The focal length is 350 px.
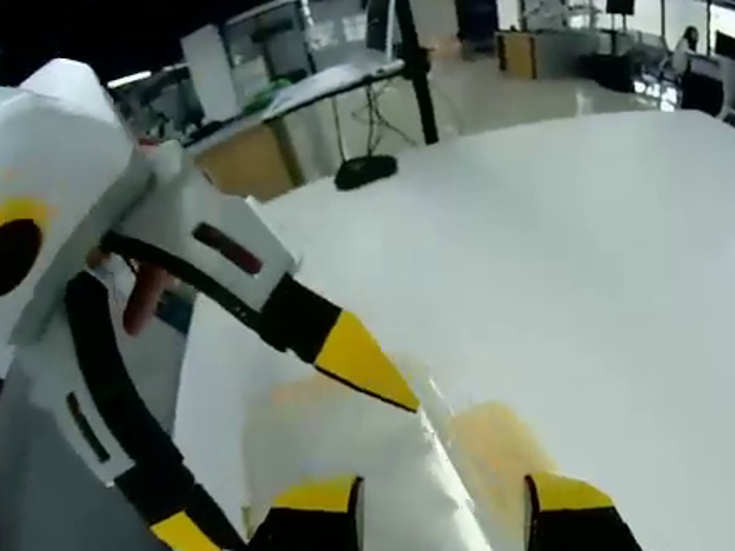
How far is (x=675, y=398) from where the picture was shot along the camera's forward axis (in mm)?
164

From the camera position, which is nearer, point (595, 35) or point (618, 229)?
point (618, 229)

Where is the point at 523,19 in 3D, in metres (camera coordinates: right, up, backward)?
(1.924, 3.738, -3.682)

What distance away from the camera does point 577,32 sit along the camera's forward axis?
10.524 ft

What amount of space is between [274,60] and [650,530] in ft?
20.013

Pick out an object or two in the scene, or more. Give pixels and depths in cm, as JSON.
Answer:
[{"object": "white table", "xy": [652, 334], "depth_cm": 20.7}]

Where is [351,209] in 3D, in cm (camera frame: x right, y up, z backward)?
(-2.4, 9.1, -48.7)

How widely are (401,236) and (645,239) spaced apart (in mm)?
273

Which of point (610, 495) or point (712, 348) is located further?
point (712, 348)

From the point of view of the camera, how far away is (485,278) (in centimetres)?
31.1

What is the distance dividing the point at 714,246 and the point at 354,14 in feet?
18.439

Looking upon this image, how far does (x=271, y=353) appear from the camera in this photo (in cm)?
32.2

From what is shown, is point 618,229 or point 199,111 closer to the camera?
point 618,229

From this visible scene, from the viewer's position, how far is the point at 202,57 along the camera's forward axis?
14.875 ft

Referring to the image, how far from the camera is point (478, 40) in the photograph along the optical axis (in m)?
4.432

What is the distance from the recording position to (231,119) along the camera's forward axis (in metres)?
1.829

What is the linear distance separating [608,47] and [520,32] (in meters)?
1.231

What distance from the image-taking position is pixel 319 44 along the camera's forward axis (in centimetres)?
455.7
